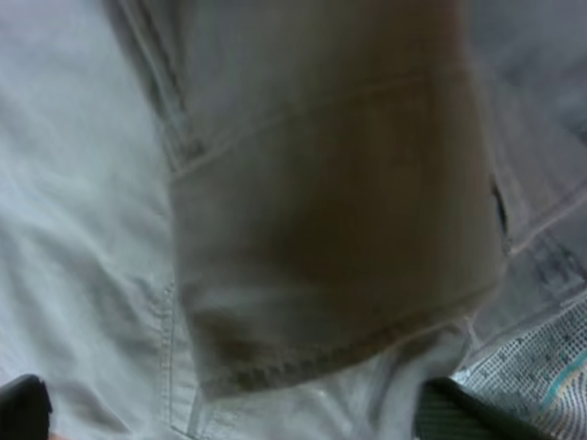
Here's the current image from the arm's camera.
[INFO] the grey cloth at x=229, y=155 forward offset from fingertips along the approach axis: 99 millimetres
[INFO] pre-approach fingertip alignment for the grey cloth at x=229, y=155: 2 millimetres to the left; 30 millimetres up
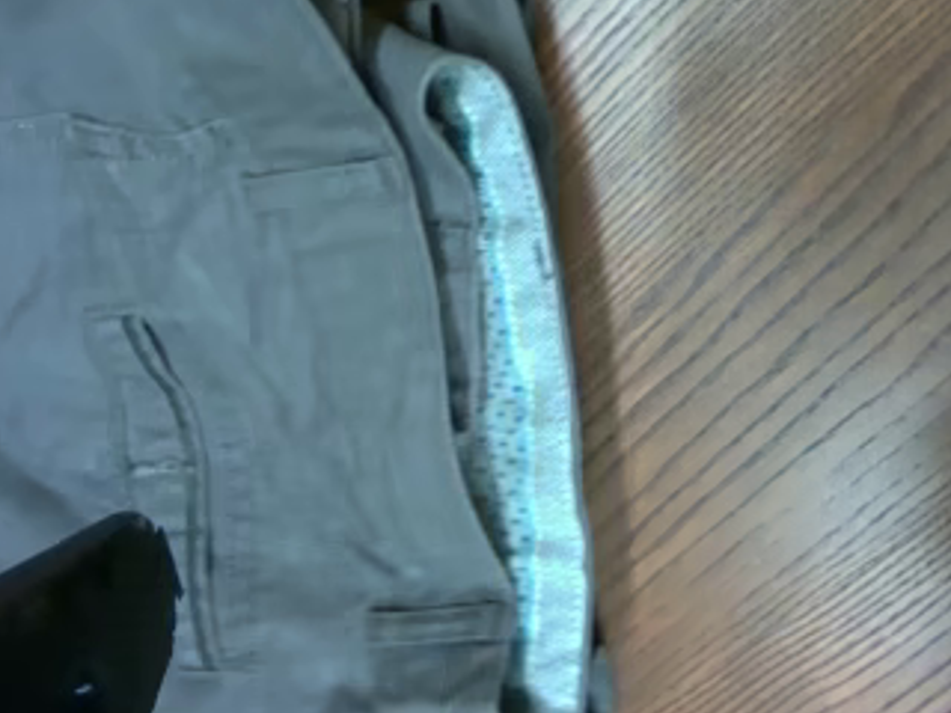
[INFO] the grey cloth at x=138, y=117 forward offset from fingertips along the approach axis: 203 millimetres
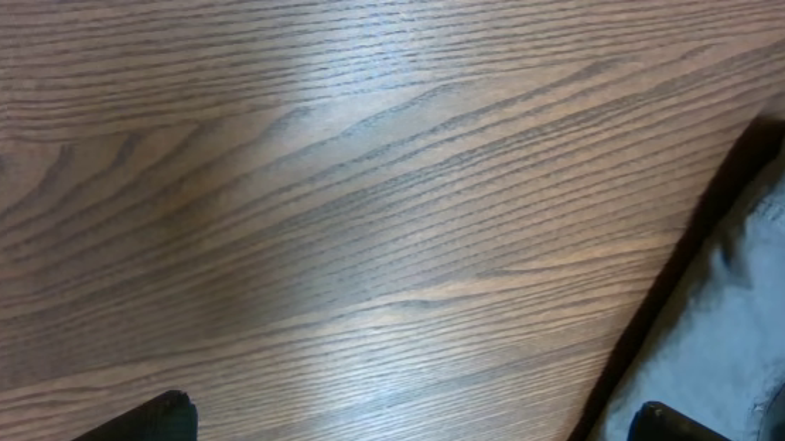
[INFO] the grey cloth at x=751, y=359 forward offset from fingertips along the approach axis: 197 millimetres
